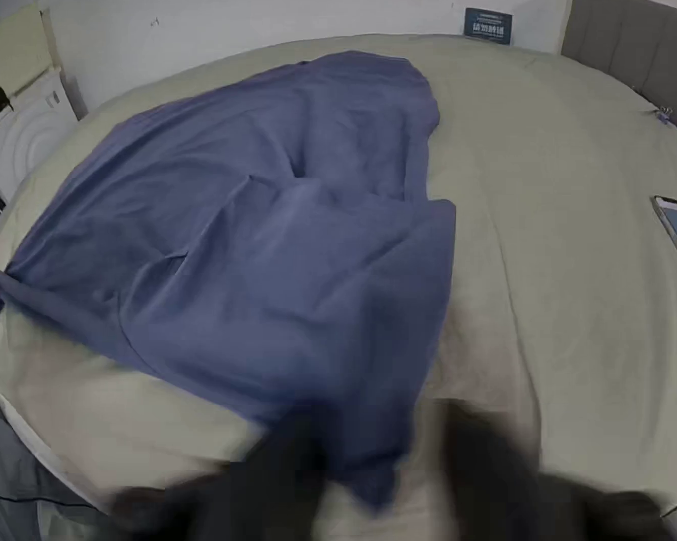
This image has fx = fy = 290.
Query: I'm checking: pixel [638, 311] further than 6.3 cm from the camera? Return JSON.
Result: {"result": true}
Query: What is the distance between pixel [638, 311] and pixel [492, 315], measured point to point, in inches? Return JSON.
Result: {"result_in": 4.7}
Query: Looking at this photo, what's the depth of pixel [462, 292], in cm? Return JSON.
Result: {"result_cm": 15.6}
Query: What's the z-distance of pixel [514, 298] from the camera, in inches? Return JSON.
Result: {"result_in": 5.8}
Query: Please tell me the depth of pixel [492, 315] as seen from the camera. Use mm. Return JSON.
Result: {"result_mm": 145}
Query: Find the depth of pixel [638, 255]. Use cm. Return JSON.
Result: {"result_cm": 14.2}
